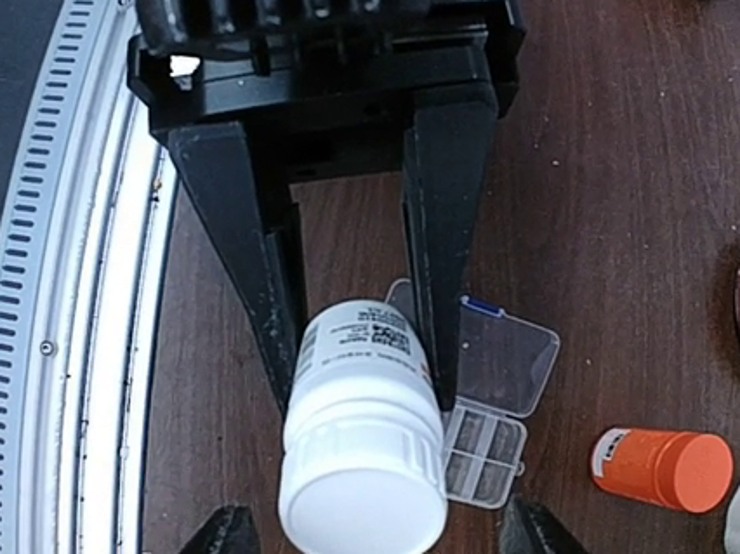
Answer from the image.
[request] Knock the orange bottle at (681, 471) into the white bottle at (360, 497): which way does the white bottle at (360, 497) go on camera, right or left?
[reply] left
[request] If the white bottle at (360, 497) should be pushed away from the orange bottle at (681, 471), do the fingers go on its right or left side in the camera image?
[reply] right
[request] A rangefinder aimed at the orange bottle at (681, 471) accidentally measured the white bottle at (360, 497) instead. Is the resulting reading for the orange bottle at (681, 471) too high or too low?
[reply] too low
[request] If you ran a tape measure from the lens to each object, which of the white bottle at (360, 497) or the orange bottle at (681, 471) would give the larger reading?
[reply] the orange bottle
